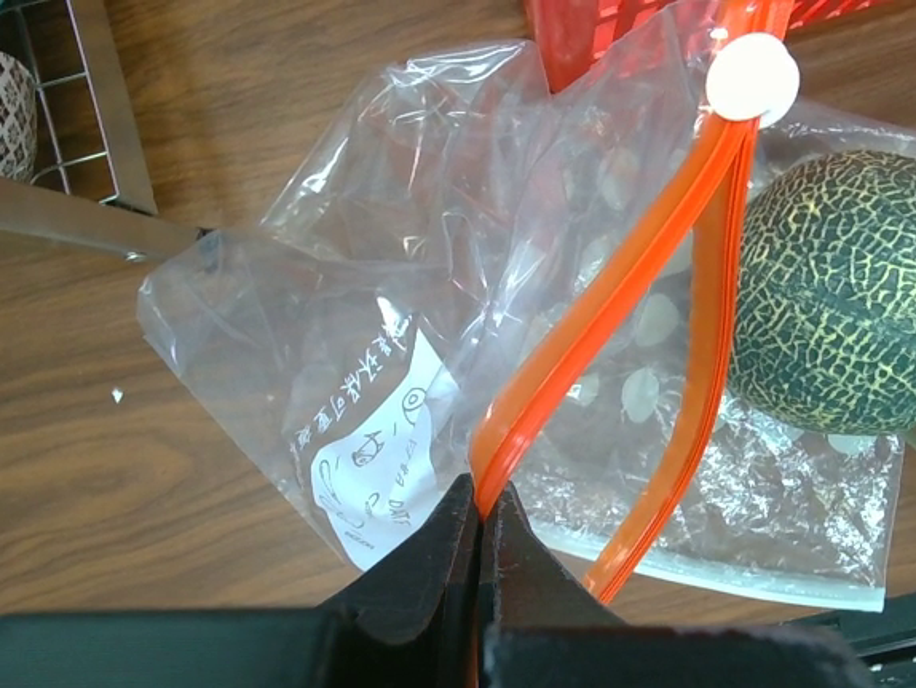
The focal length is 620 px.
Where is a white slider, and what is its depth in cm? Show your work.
Pixel: (752, 77)
Endpoints: (709, 69), (798, 86)
Size in pixels = sqrt((798 - 709)^2 + (86 - 69)^2) = 91 px
Physical size ≈ 1.8 cm
Depth = focal length * physical size / size in pixels = 620 * 1.8 / 91 = 12.3 cm
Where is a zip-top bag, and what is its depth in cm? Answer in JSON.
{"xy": [399, 240], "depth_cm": 32.7}
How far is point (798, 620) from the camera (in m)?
0.35
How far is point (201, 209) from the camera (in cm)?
33.2
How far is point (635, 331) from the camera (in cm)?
33.1
